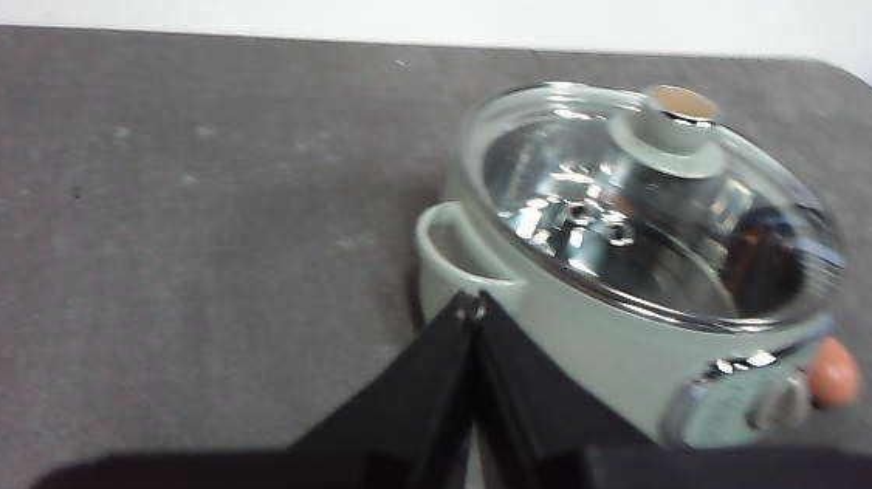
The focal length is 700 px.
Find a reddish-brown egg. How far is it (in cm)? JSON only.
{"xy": [834, 376], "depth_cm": 48.4}
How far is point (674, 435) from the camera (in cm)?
36.8
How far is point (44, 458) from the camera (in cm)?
35.0
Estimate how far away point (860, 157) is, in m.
0.852
